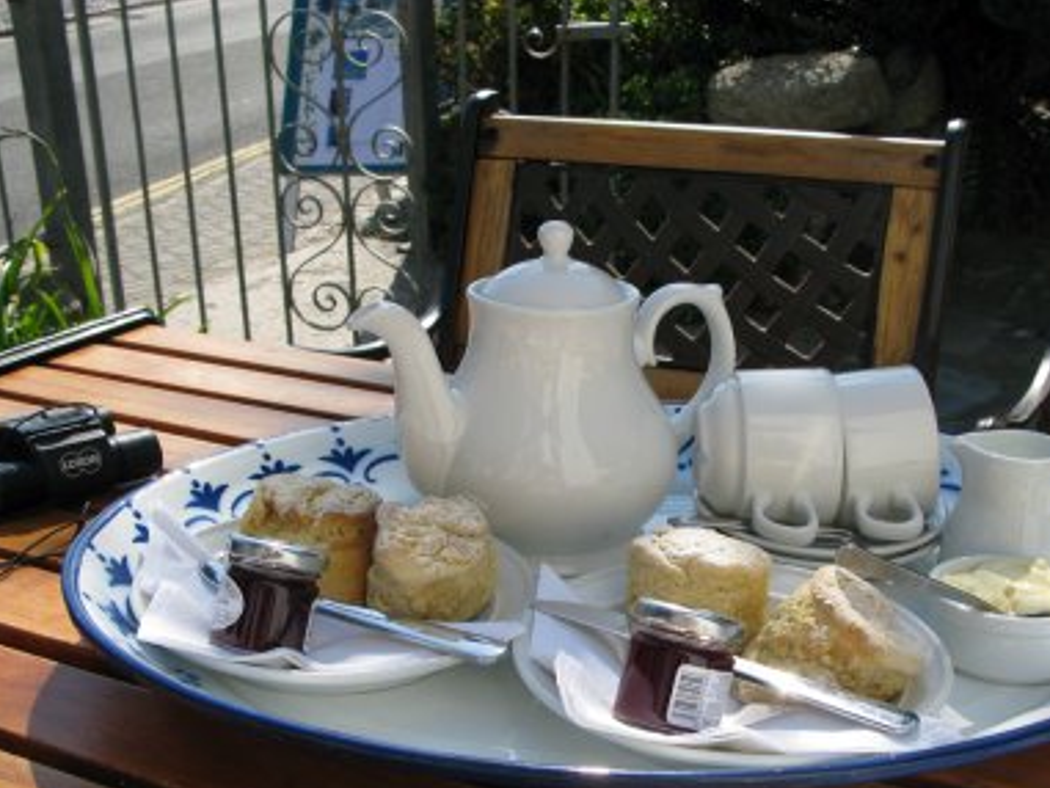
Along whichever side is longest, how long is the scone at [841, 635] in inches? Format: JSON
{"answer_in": 2.7}
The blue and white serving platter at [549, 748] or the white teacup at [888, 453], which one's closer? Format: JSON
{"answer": "blue and white serving platter"}
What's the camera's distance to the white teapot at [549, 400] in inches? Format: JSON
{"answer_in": 40.5}
